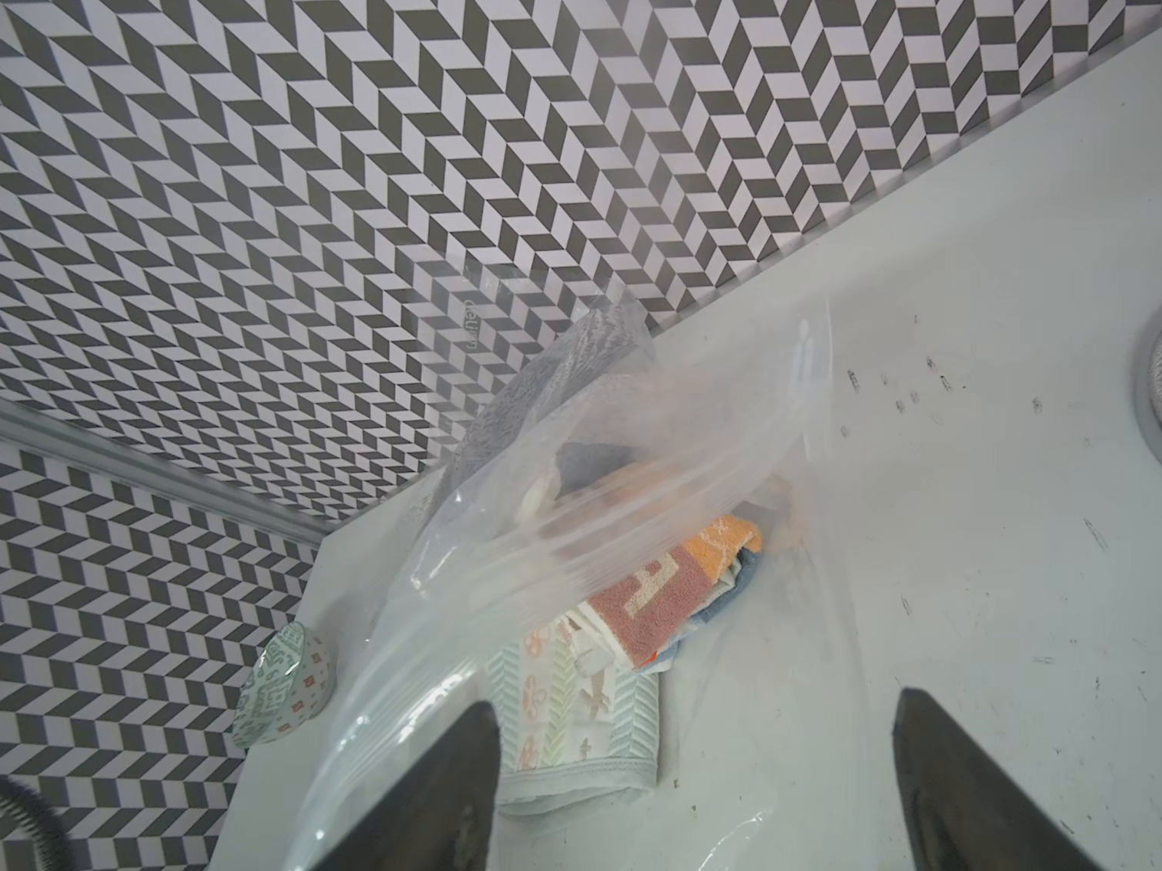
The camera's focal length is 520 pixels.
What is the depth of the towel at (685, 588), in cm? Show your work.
Actual size ≈ 13.0 cm
Edges: (597, 644), (761, 541)
Size in the image = √((761 - 597)² + (644 - 541)²) = 194 px
Distance from the camera = focal length × actual size / size in the image = 520 × 13.0 / 194 = 34.8 cm
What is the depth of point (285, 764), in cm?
51.7
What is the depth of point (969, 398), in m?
0.320
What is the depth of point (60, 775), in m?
0.549
